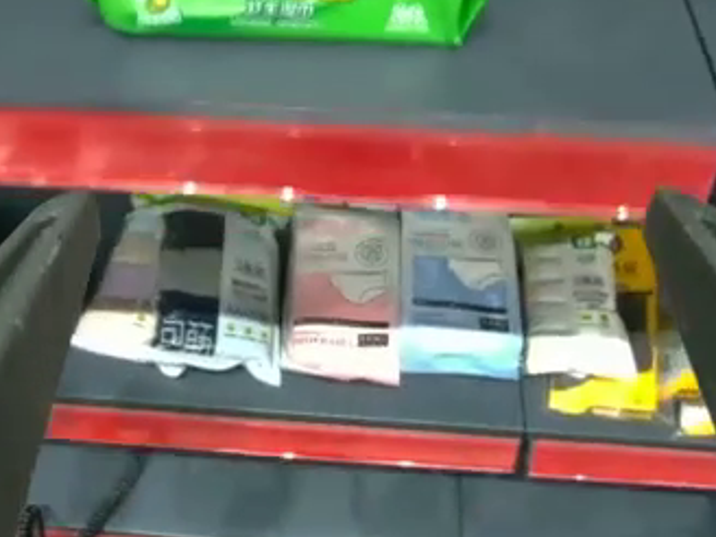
Input: How far away from the viewer does the spot at pixel (x=254, y=276) sit? Tell me briefly.
Output: It's roughly 0.743 m from the lens.
Input: Checking: how far is the spot at pixel (x=452, y=516) from my camera right now? Tell me briefly.
Output: Depth: 1.047 m.
Input: How far from the camera would you say the spot at pixel (x=474, y=527) is? Tell me briefly.
Output: Around 1.044 m.
Input: Which lies at the greater depth: the spot at pixel (x=706, y=527) or the spot at pixel (x=267, y=129)? Tell me briefly.
Output: Probably the spot at pixel (x=706, y=527).
Input: Please report the distance between the lens and the spot at pixel (x=472, y=468). Tell me briefly.
Output: Around 0.735 m.
Input: Based on this photo, what's the distance between the spot at pixel (x=472, y=468) and the spot at pixel (x=474, y=527)? Tell me briefly.
Output: Somewhere around 0.355 m.
Input: distance from camera to the spot at pixel (x=391, y=396)? Tell me briefly.
Output: Around 0.722 m.
